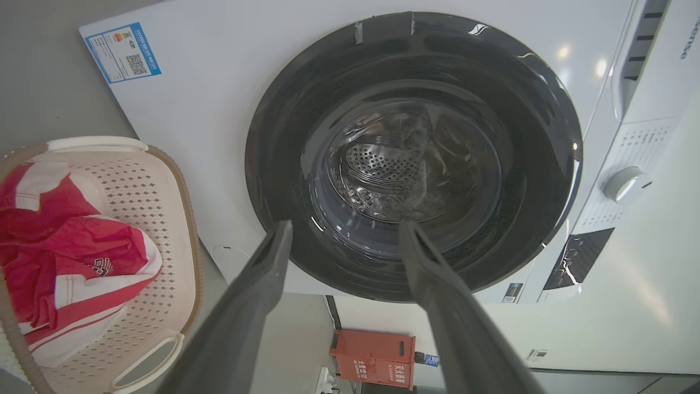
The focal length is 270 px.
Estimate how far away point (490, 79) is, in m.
0.309
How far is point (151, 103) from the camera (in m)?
0.408
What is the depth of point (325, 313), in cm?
145.1
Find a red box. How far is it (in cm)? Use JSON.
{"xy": [372, 359], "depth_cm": 140.8}
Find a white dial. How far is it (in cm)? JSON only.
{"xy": [623, 184], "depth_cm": 36.1}
